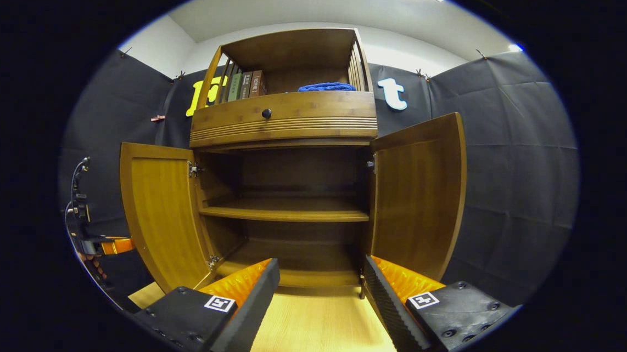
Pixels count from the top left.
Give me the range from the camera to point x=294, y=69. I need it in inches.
31.9
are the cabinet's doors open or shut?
both wide open
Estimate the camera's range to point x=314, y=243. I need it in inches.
33.5
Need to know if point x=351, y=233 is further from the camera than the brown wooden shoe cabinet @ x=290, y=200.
Yes.
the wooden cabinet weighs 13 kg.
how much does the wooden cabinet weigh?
13 kg
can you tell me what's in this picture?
a robot gripper faces a brown wooden cabinet with empty lower shelves, some books and a blue item on top, and black curtains with colorful letters behind it.
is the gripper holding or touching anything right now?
no, the gripper's jaws are open and empty.
